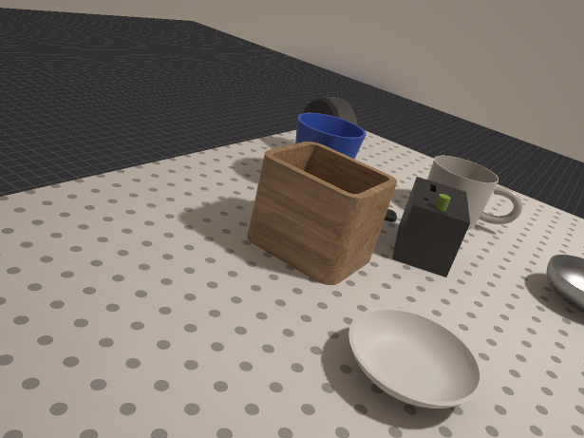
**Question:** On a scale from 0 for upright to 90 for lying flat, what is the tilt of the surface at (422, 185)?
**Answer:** about 90 deg

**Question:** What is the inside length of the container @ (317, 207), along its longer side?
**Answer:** about 8cm

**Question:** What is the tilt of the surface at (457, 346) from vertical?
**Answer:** about 33 deg

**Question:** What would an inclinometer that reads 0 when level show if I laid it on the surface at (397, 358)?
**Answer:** about 0 deg

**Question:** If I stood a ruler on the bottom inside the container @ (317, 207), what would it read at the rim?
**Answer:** about 7cm

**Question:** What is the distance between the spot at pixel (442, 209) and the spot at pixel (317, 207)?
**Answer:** about 13cm

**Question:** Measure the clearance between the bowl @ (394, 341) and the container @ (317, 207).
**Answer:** about 6cm

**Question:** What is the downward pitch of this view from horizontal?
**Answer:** about 26 deg

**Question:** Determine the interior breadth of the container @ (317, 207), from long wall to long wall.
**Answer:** about 7cm

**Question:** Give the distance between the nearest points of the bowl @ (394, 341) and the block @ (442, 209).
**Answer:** about 11cm

